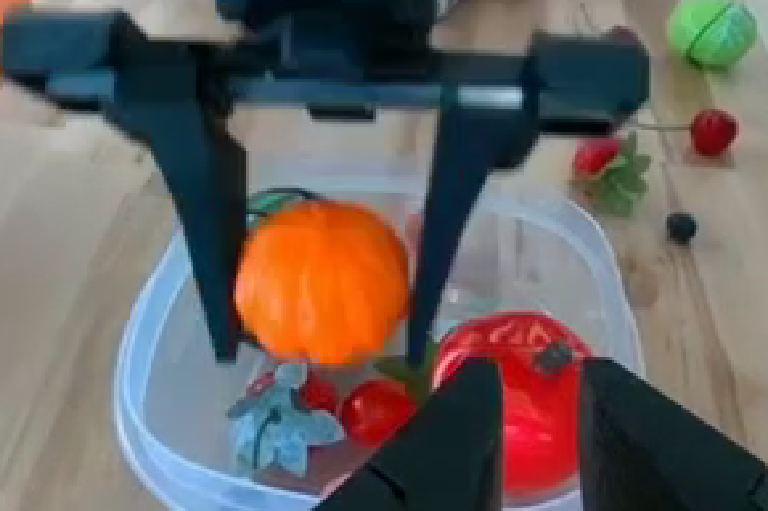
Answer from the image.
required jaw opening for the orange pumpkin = 2in
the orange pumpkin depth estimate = 9in
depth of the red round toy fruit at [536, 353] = 11in
